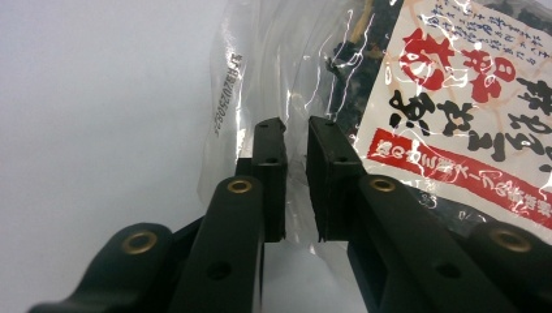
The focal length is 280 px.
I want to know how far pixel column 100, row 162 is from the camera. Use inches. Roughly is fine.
about 4 inches
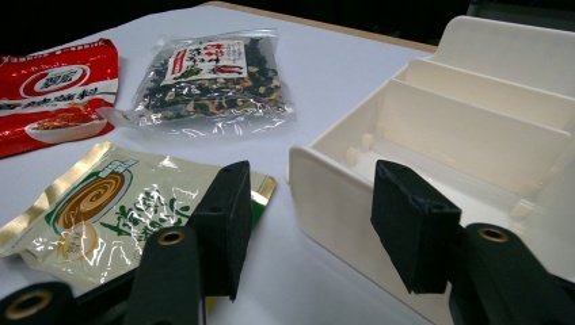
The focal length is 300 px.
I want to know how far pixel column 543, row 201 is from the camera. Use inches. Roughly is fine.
about 8 inches
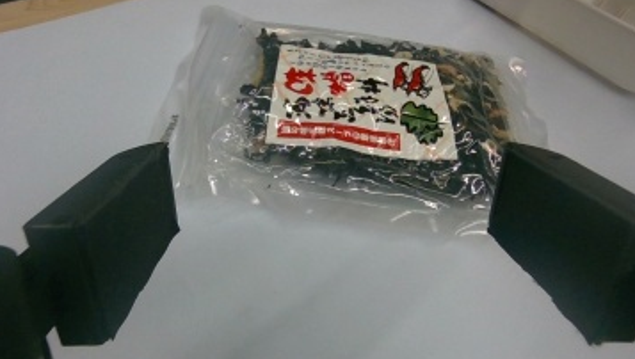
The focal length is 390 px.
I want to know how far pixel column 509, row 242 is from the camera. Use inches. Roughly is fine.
about 4 inches
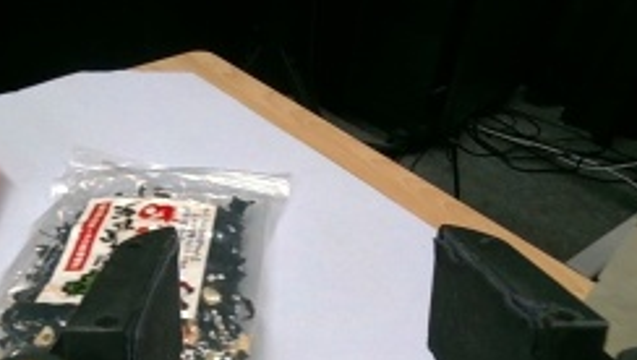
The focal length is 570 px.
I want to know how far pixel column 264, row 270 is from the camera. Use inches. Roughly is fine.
about 16 inches
